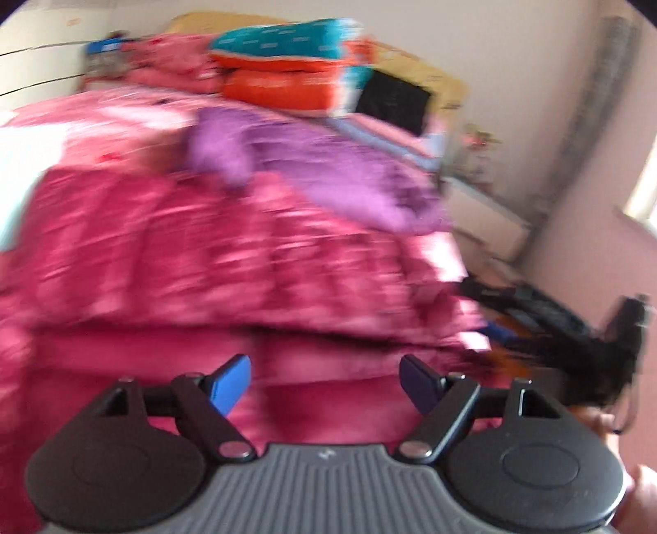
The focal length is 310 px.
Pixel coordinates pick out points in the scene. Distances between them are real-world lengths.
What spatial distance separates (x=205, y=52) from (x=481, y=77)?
143.8 cm

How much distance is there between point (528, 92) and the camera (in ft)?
3.927

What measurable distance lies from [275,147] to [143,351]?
38.8cm

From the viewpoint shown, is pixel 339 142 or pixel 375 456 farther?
pixel 339 142

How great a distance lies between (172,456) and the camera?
5.4 cm

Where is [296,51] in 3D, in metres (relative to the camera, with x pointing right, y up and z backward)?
(-0.106, 0.890, -0.888)

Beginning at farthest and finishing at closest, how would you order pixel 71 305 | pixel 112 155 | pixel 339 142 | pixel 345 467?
pixel 339 142 > pixel 112 155 > pixel 71 305 > pixel 345 467

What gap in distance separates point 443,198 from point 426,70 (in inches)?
29.03

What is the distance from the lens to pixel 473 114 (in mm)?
1376

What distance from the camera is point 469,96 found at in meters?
1.323

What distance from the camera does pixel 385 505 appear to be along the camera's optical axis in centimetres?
4.6

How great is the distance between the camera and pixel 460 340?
0.921 feet

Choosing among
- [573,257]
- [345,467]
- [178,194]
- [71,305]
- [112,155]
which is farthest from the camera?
[573,257]

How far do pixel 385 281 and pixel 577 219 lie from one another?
4.909ft

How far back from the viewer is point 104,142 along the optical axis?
41.8cm

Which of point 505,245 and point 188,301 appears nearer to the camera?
point 188,301

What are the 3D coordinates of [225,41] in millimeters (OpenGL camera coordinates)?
(-427, 1066, -939)

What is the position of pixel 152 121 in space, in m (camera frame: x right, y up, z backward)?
(-0.429, 0.419, -0.587)

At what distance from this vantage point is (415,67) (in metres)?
1.253

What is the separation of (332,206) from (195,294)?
0.286 meters

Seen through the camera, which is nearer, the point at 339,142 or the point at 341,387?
the point at 341,387

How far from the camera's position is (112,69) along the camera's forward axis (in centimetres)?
125.6

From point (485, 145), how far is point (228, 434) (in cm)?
189.7
